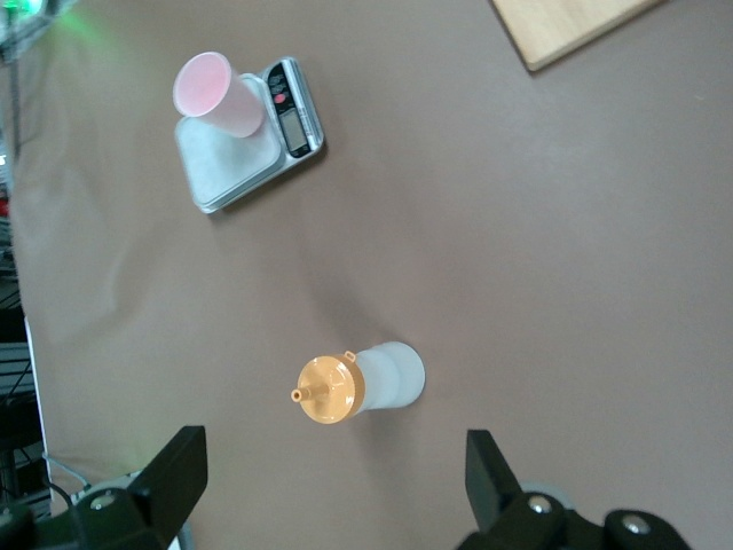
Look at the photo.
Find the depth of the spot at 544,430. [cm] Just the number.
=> 42.7
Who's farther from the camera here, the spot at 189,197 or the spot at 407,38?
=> spot at 189,197
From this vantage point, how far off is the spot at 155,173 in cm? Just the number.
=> 67.8
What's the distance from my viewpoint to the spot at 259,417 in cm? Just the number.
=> 55.7
